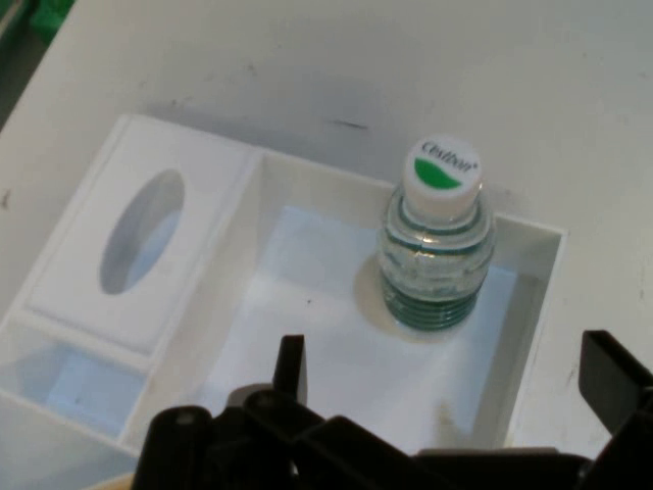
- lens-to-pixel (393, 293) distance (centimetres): 34.6
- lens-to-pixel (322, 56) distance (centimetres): 52.8
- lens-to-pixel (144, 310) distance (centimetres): 37.2
